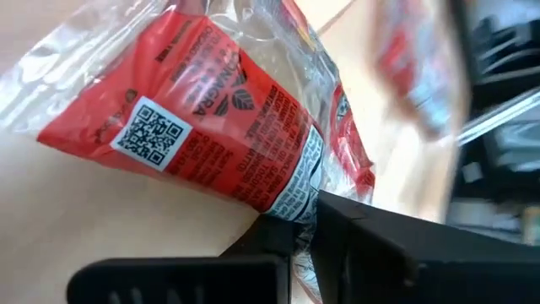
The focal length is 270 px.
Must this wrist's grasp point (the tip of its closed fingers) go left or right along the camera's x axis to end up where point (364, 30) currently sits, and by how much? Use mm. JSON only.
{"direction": "right", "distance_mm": 73}

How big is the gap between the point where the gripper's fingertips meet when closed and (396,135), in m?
0.209

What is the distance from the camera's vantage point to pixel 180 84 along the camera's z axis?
0.069m

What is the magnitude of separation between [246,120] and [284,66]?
3.1cm

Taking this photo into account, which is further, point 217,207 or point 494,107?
point 494,107

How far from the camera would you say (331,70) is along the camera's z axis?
12.5 cm

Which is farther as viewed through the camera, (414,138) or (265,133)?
(414,138)

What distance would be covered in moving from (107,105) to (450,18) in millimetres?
544

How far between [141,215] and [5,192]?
0.038 meters

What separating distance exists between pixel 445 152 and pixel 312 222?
16.10 inches

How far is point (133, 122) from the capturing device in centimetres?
6.6

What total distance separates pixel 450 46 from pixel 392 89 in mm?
271

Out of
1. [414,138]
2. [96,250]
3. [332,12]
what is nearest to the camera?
[96,250]

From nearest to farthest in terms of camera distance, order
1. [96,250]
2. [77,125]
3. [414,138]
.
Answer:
[77,125], [96,250], [414,138]

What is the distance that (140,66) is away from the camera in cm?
6.6

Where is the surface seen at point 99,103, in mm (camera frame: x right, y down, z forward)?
(-41, -12, 65)

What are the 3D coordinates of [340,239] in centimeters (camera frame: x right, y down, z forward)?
(1.6, 1.9, 6.2)

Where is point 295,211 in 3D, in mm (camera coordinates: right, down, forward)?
(7, 17, 83)

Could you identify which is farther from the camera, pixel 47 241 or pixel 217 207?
pixel 217 207

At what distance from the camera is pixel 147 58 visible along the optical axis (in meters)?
0.066

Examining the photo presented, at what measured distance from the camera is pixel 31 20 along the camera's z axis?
0.083 meters

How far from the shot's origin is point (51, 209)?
3.17 inches

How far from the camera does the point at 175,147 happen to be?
71 millimetres

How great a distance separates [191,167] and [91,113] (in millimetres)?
27

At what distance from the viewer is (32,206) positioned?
0.077 m

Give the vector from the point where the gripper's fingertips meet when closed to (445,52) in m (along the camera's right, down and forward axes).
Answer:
(0.263, -0.180, 0.317)

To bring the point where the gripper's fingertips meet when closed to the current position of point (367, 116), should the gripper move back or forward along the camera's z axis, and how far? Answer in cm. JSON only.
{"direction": "forward", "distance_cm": 12.8}
